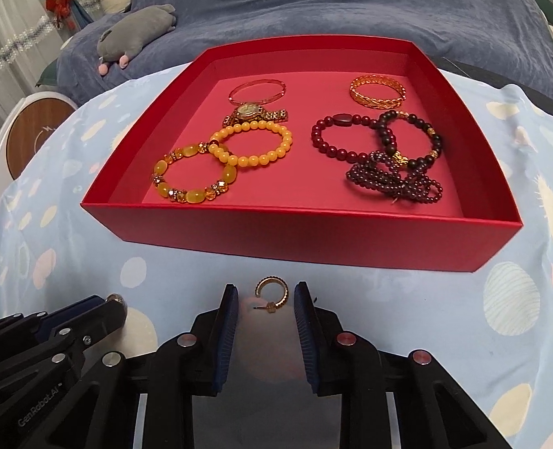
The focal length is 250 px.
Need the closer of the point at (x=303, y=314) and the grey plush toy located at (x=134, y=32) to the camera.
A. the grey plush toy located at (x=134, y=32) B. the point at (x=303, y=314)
B. the point at (x=303, y=314)
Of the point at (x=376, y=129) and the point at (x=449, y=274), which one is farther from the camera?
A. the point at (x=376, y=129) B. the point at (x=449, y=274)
A. the point at (x=376, y=129)
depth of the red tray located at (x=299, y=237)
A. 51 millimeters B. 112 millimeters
B. 112 millimeters
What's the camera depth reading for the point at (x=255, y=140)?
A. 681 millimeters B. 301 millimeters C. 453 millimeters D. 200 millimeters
D. 200 millimeters
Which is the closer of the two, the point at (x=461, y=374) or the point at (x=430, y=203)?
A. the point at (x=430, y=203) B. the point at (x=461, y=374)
B. the point at (x=461, y=374)
